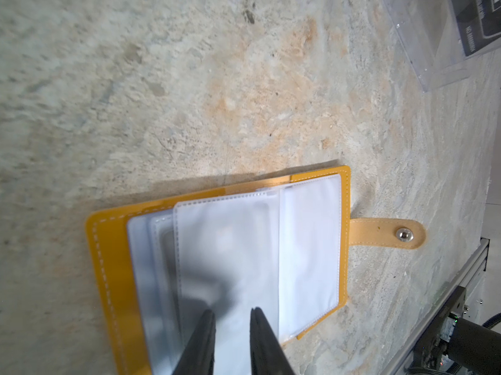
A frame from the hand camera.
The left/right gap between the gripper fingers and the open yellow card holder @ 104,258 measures 1.8 inches left.
